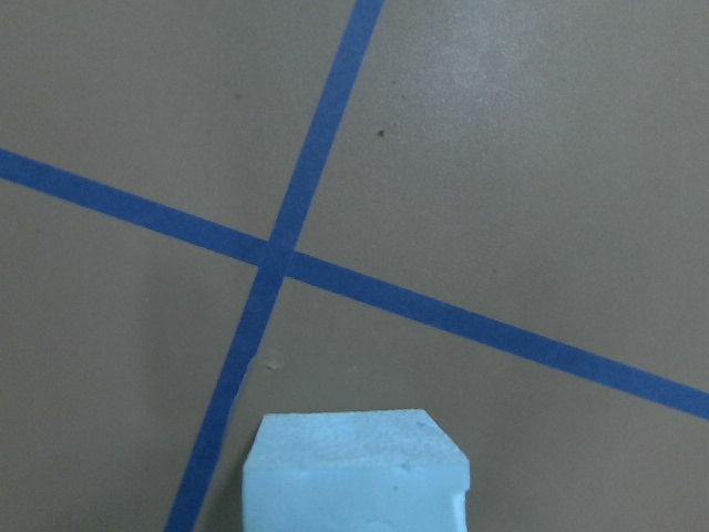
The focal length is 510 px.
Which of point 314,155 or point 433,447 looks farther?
point 314,155

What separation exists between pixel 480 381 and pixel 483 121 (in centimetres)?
9.9

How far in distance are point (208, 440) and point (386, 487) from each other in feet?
0.268

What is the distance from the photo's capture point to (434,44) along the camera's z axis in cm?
19.4

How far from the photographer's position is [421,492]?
0.132 m

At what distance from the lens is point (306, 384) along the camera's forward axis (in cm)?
18.8

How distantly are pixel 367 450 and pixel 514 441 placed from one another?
7.7cm

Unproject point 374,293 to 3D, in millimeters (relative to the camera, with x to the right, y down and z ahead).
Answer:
(8, 11, 191)

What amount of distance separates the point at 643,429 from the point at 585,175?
10.0 centimetres

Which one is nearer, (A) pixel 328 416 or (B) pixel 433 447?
(B) pixel 433 447

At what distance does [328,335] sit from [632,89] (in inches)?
5.95

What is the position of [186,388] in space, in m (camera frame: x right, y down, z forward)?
(-0.061, 0.045, 0.185)

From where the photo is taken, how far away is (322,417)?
0.181 metres

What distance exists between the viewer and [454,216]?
0.193m

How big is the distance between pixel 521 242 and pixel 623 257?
4.1 cm

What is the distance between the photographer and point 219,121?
0.616ft

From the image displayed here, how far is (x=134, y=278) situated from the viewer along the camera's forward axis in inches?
7.28

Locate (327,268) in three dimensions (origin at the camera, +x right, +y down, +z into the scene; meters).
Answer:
(-0.010, 0.002, 0.190)

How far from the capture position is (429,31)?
193mm

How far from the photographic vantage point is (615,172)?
7.78 inches

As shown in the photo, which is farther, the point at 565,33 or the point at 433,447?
the point at 565,33
